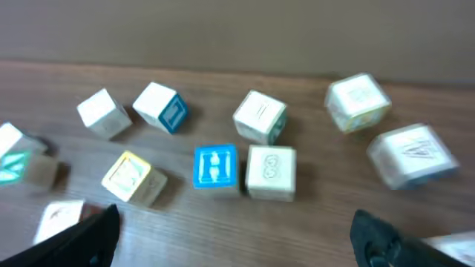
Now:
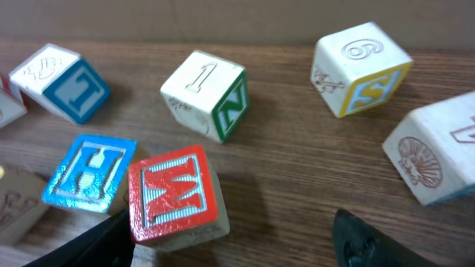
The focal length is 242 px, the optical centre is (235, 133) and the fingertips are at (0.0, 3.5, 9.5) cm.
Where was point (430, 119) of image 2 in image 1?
[393, 142]
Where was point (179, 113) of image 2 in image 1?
[242, 130]
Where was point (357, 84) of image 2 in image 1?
[357, 116]
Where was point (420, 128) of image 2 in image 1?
[387, 147]
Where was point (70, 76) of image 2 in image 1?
[170, 105]
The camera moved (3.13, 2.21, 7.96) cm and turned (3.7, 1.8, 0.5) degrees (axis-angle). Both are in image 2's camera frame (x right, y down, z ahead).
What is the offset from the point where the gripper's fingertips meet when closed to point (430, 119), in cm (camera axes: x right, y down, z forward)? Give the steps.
Match in image 1: (393, 142)
Lens distortion: small
With the camera's turn undone = (393, 142) rotated by (-3.7, -1.8, -0.5) degrees = (383, 156)
Shift in x = 383 - 430 = -47 px
Pixels from centre = 383 - 235 = 148 px
Depth = (focal length * move right - pixels from centre * move ahead) / shift = (242 * 3.13 - 148 * 7.96) / (-47) = (757.46 - 1178.08) / (-47) = -420.62 / (-47) = 8.9 cm
Right of the camera = (x - centre x) * depth / focal length = (430 - 235) * 8.9 / 242 = 7.2 cm
Down from the camera = (y - centre y) * depth / focal length = (119 - 133) * 8.9 / 242 = -0.5 cm
From the fingertips = (right, down, depth) - fingertips = (7.2, -0.5, 8.9) - (0.0, 3.5, 9.5) = (7.2, -4.0, -0.6) cm
Between the fingers? no
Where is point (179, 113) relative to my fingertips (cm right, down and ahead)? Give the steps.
Match in image 1: (242, 130)
Lens distortion: small
With the camera's turn undone = (242, 130) rotated by (-3.7, -1.8, -0.5) degrees = (234, 146)
Shift in x = 234 - 179 = 55 px
Pixels from centre = 234 - 235 = -1 px
Depth = (focal length * move right - pixels from centre * move ahead) / shift = (242 * 3.13 - (-1) * 7.96) / 55 = (757.46 - (-7.96)) / 55 = 765.42 / 55 = 13.9 cm
Right of the camera = (x - centre x) * depth / focal length = (179 - 235) * 13.9 / 242 = -3.2 cm
Down from the camera = (y - centre y) * depth / focal length = (113 - 133) * 13.9 / 242 = -1.1 cm
From the fingertips = (right, down, depth) - fingertips = (-3.2, -1.1, 13.9) - (0.0, 3.5, 9.5) = (-3.2, -4.6, 4.4) cm
Between the fingers? no
